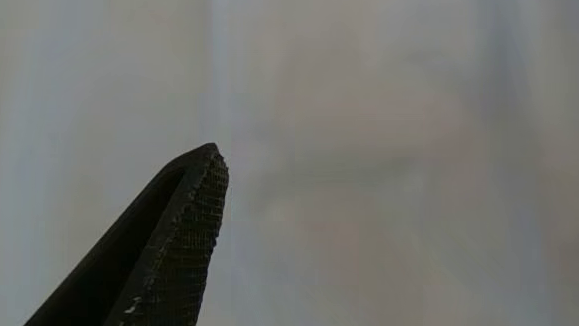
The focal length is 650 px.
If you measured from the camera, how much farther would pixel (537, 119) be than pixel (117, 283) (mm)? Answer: 41
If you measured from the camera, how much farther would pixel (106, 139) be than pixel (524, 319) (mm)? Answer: 25
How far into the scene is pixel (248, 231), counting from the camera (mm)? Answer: 156
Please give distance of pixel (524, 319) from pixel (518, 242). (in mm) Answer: 18
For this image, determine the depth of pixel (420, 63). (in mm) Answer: 145
